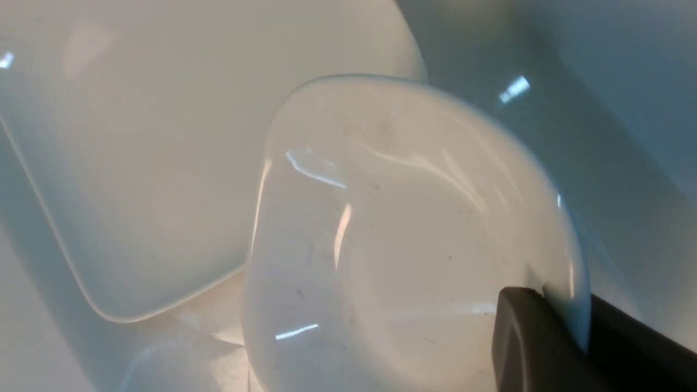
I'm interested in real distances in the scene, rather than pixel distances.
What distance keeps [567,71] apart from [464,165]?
0.142m

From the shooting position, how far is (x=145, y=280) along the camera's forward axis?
0.304 metres

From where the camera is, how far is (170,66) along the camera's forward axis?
28.2 cm

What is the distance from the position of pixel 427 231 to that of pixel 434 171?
0.065 feet

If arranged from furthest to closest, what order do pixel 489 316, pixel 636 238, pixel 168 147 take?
pixel 168 147 > pixel 636 238 > pixel 489 316

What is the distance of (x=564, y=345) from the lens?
0.092 m

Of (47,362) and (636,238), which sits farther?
(47,362)

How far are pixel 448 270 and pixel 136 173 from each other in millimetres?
213

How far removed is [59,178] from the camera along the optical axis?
32.5 cm

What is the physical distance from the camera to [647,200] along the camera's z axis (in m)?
0.225

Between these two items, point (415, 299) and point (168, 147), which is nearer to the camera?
point (415, 299)

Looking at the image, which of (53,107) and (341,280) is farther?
(53,107)

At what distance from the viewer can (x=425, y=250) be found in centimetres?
15.0

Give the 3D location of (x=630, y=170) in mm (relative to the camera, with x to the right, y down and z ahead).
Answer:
(129, -14, 227)

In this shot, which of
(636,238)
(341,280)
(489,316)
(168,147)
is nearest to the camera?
(489,316)

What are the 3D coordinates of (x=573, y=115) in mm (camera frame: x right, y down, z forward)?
(106, -41, 235)

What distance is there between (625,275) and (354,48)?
170 millimetres

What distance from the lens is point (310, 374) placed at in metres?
0.166

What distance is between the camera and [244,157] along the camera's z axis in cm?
27.0

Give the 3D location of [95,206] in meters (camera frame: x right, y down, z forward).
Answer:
(-0.160, 0.002, 0.310)

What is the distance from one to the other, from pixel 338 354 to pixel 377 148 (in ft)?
0.236

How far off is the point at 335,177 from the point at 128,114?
0.597 feet

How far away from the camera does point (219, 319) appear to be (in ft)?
0.955
